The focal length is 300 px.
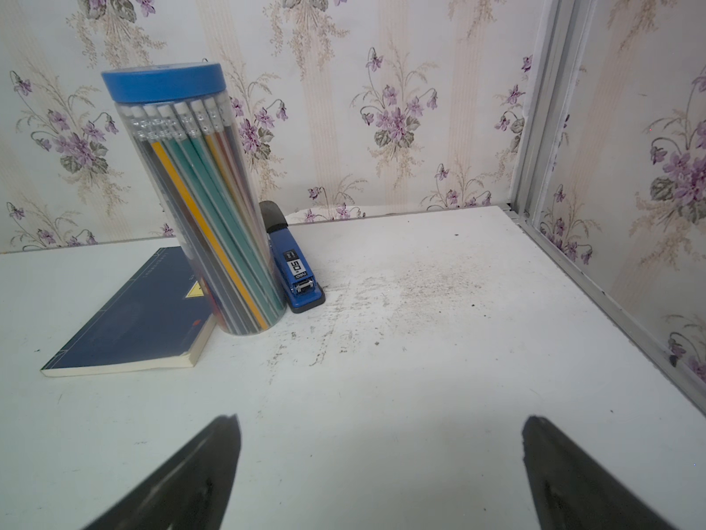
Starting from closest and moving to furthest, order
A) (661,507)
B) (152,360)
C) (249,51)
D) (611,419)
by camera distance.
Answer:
(661,507)
(611,419)
(152,360)
(249,51)

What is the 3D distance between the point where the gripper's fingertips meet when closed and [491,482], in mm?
135

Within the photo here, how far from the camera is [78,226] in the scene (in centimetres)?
51.0

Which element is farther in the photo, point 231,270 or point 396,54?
point 396,54

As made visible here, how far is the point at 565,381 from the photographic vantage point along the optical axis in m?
0.22

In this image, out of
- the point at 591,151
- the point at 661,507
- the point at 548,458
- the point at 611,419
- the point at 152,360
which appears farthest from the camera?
the point at 591,151

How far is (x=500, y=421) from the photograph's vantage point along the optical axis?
20.5 cm

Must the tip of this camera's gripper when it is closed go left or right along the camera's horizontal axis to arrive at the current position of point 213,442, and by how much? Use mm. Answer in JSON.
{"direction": "left", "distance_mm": 47}

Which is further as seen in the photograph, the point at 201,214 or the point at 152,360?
the point at 152,360

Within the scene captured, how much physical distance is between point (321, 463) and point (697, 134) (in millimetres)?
403

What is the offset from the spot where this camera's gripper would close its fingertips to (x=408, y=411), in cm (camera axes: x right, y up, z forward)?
(3.4, -5.1, 12.3)

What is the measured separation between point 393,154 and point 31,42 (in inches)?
18.86

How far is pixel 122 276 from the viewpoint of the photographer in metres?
0.40

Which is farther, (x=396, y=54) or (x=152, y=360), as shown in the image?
(x=396, y=54)

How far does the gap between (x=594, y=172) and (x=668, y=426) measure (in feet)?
0.94

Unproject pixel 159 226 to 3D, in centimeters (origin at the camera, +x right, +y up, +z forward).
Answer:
(-31.8, 6.0, 51.7)

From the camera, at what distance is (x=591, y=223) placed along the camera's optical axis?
371 mm

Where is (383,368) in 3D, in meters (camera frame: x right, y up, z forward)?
(0.027, -0.081, 0.250)

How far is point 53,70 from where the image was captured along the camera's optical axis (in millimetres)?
411

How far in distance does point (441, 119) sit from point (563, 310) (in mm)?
305

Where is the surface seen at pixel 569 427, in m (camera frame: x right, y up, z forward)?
(0.151, -0.105, 0.196)

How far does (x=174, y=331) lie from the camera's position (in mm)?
293

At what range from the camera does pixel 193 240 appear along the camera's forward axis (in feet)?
0.79

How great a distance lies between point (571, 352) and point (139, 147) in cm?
36.3

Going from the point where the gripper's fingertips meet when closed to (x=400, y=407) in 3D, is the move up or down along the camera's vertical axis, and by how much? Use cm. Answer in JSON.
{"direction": "down", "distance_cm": 5.0}

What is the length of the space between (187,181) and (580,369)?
0.33 metres

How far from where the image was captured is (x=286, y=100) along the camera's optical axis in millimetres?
433
